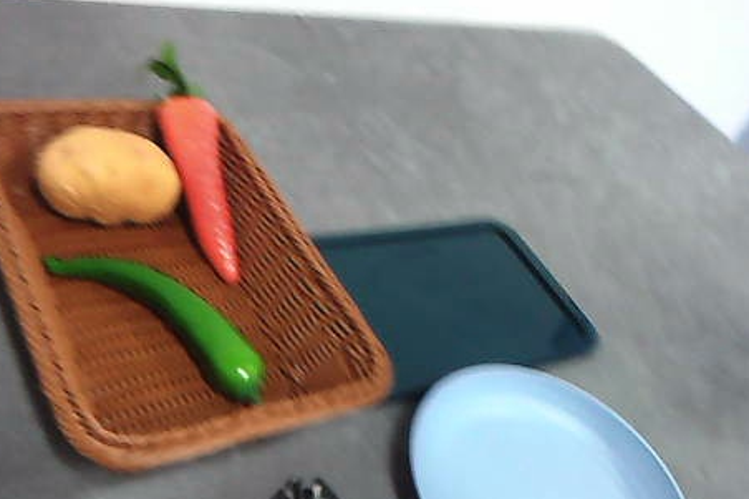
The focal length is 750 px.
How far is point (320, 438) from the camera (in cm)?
47.4
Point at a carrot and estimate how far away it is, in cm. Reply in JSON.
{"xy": [202, 159], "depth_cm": 51.8}
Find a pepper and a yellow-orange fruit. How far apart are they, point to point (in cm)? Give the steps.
Pepper: at (169, 305), depth ≈ 46.0 cm
Yellow-orange fruit: at (106, 178), depth ≈ 48.0 cm
Gap in the image plane ≈ 9.3 cm
Depth gap = 48.0 - 46.0 = 2.0 cm
Distance = √(gap in the image plane² + depth gap²) = √(9.3² + 2.0²) = 9.5 cm
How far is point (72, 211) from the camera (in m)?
0.492
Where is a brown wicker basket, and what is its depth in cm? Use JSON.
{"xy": [310, 294], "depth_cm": 48.1}
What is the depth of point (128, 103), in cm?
53.1
